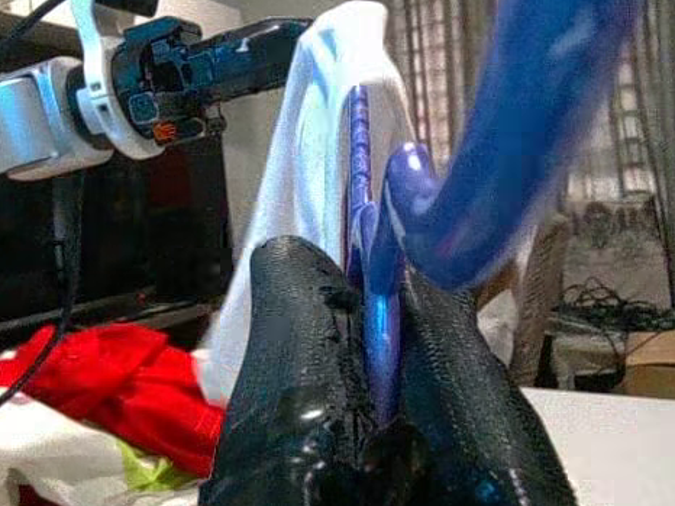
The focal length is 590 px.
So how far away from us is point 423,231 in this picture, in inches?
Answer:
2.5
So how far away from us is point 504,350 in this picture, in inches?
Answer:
56.0
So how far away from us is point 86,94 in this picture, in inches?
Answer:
12.2
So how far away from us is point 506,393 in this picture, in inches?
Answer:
2.5
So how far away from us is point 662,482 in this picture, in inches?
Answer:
21.0
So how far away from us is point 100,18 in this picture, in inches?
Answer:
11.5
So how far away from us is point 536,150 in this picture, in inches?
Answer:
2.1
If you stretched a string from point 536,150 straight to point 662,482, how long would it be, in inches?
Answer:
23.0
